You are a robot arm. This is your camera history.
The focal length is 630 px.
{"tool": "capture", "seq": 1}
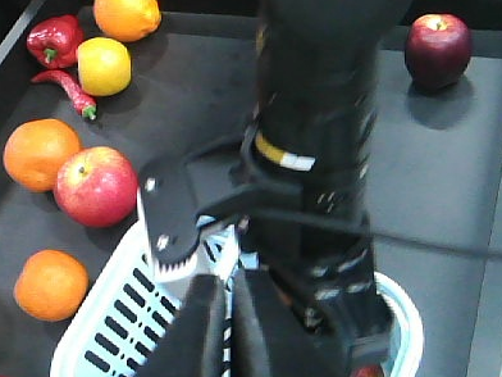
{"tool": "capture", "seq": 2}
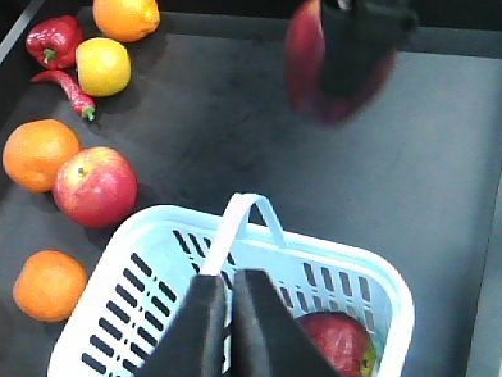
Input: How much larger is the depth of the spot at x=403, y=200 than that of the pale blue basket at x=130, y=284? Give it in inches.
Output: Estimated 4.2 in.
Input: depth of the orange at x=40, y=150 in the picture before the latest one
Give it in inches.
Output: It's about 30.4 in away.
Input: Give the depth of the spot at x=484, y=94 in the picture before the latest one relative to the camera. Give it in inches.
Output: That's 29.5 in.
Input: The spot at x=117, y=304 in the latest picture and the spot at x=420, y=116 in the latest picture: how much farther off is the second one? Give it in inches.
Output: About 6.5 in.
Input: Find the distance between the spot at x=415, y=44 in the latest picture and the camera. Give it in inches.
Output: It's roughly 32.1 in from the lens.
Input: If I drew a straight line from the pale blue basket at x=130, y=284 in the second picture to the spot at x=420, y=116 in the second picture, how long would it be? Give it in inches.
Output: Estimated: 15.5 in.
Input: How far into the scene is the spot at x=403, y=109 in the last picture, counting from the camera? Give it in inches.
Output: Close to 30.1 in.
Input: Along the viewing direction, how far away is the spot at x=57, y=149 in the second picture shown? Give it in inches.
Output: It's roughly 30.6 in from the lens.
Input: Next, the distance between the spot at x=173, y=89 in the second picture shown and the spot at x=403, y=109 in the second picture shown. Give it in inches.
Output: Straight line: 12.6 in.
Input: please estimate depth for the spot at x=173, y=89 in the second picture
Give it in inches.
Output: It's 34.9 in away.
